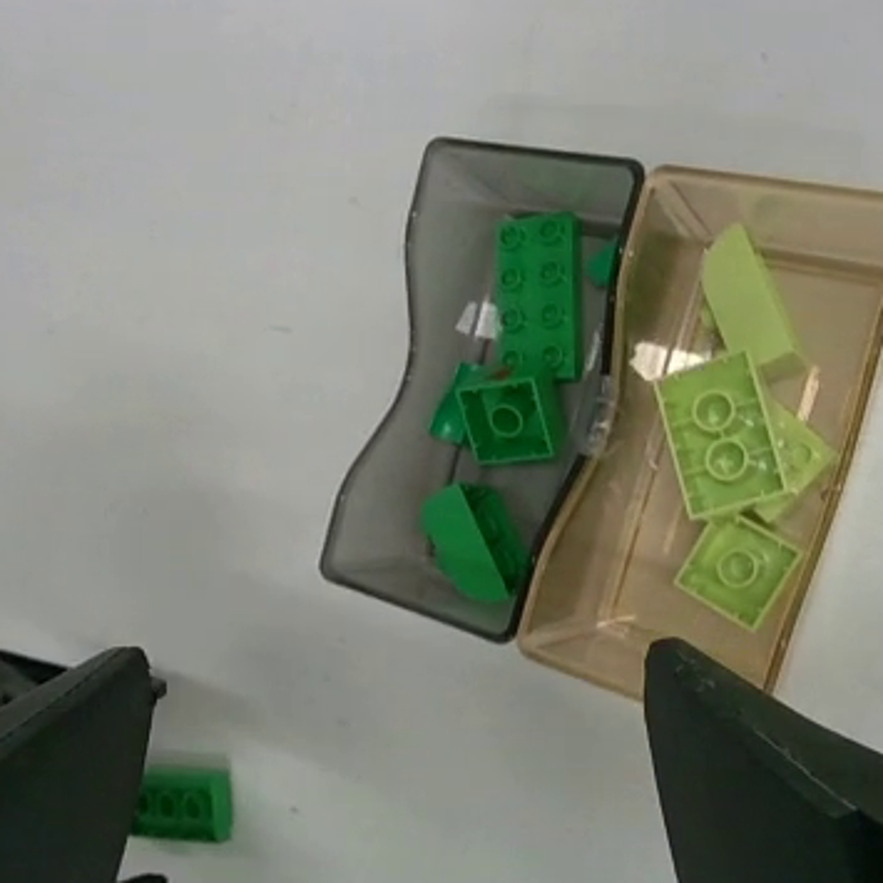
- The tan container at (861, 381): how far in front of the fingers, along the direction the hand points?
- 16.7 cm.
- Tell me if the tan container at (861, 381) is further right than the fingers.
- Yep.
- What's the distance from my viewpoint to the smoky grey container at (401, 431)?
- 37.3 cm.
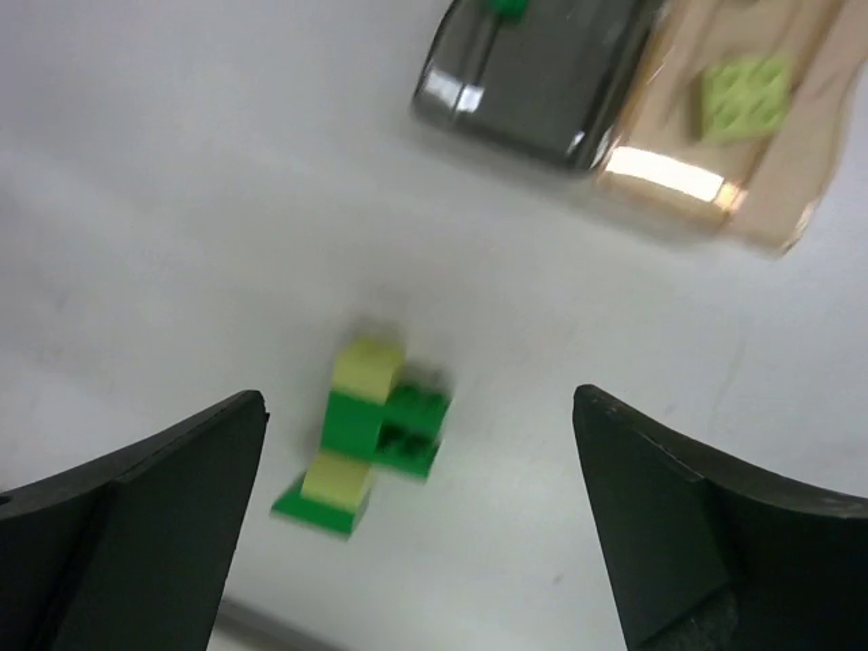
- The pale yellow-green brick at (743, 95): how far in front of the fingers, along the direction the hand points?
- 14.5 cm.
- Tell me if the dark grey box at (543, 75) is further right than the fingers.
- Yep.
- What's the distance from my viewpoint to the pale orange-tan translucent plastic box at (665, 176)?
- 26.4 cm.
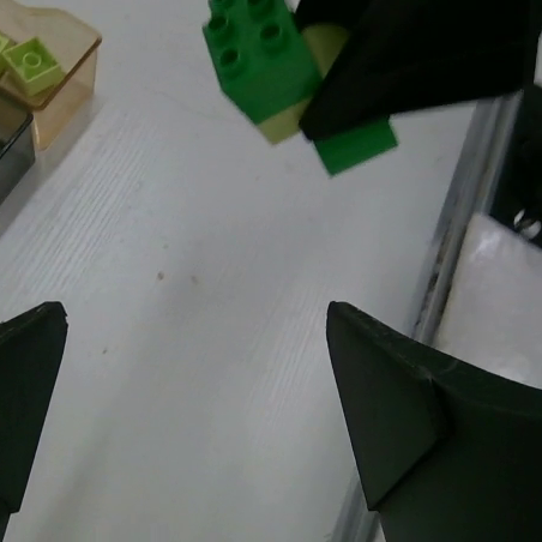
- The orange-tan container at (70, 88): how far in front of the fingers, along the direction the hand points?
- 22.5 cm.
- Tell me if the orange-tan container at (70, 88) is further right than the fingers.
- Nope.
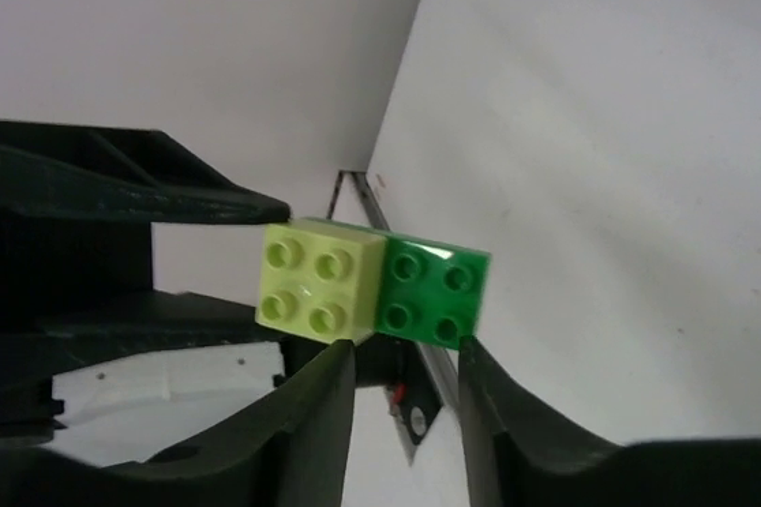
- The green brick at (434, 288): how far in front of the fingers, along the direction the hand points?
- 2.1 cm.
